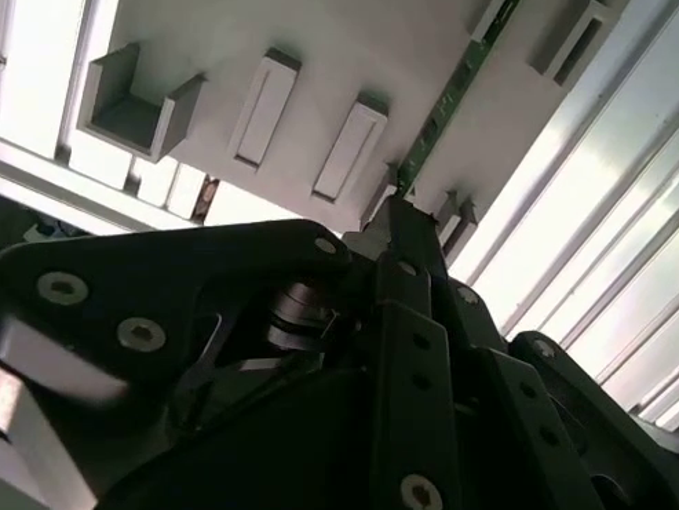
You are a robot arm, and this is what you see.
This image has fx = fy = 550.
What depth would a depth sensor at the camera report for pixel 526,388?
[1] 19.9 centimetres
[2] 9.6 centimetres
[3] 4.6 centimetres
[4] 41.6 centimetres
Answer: 2
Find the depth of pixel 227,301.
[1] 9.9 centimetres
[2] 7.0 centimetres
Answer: 1
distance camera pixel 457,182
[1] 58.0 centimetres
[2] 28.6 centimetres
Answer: 2
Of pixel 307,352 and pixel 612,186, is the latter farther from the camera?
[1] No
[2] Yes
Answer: 2
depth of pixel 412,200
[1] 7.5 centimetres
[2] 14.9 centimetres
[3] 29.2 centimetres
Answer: 3
